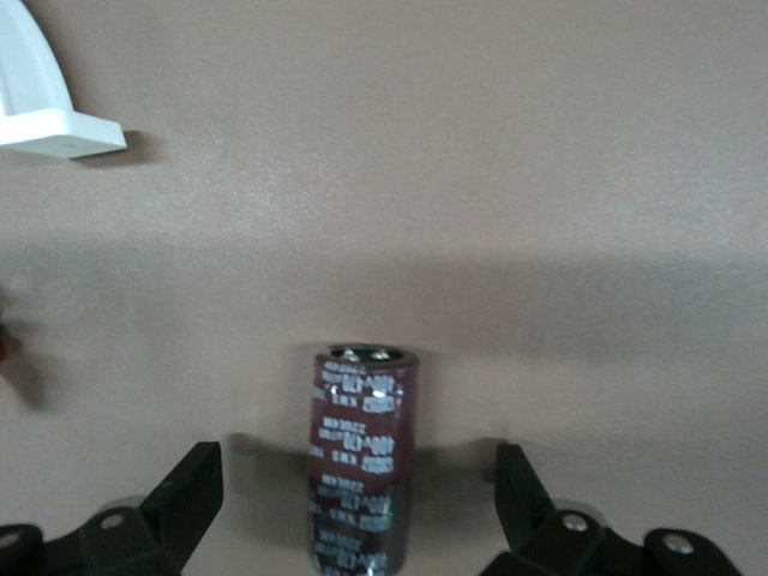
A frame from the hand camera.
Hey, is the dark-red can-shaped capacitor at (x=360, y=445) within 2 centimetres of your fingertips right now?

No

